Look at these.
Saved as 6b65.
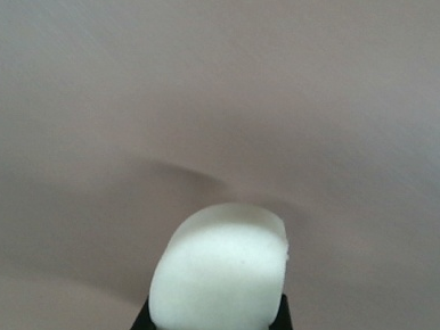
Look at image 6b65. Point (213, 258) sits 130 millimetres from the camera.
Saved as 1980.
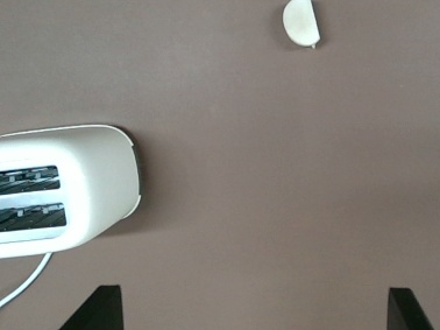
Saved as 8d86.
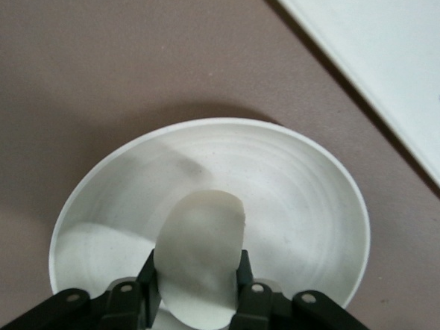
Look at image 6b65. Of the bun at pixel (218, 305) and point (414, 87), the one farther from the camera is point (414, 87).
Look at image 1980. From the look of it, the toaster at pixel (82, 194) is 515 millimetres from the camera.
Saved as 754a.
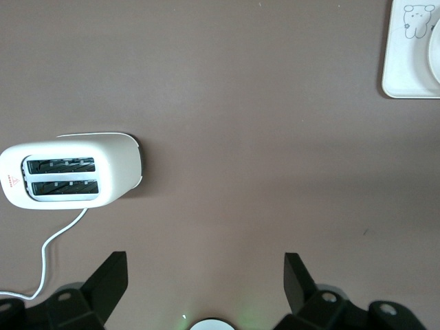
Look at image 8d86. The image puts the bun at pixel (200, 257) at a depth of 122 millimetres.
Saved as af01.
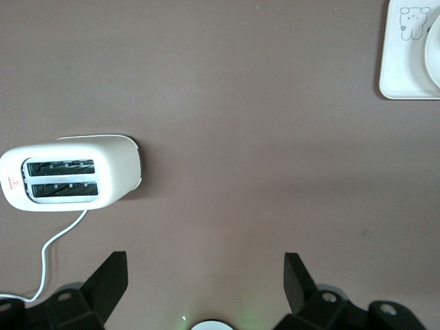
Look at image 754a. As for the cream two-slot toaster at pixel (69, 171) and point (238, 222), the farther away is point (238, 222).
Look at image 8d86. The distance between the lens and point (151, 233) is 177 millimetres.
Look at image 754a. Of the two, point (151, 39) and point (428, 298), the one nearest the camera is point (151, 39).
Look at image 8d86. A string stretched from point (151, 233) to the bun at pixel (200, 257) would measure 64 millimetres.
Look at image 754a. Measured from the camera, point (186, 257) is 685 millimetres away.
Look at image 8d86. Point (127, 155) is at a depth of 156 millimetres.
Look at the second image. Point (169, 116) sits 649 millimetres from the camera.
